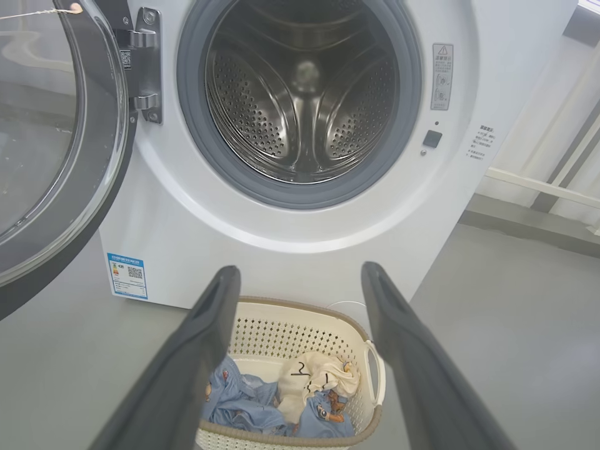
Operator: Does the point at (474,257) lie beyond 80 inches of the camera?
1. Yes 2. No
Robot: 2. No
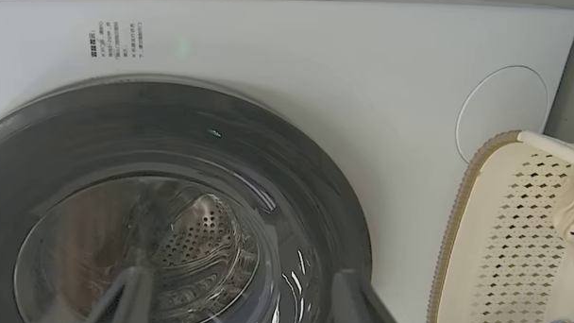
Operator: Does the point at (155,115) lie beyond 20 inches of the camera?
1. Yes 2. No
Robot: 2. No
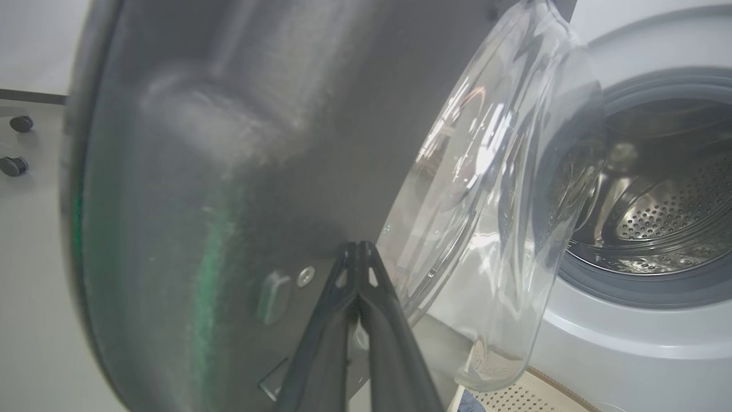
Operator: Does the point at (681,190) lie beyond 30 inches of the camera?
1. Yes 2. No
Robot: 2. No
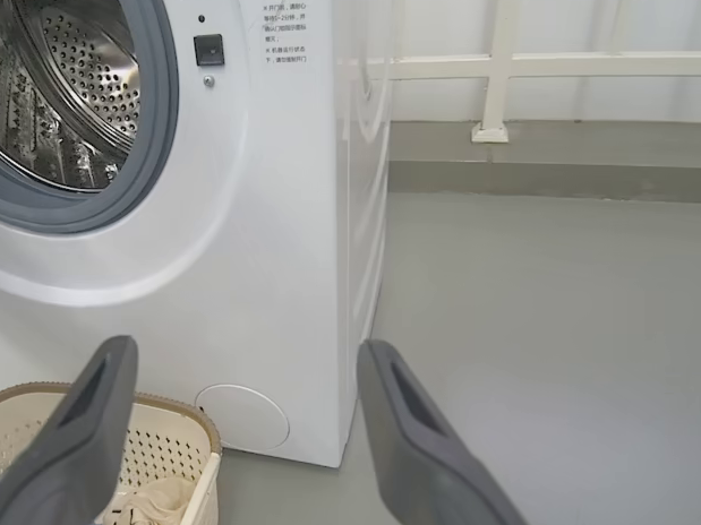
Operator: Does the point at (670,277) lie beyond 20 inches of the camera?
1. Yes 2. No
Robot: 1. Yes
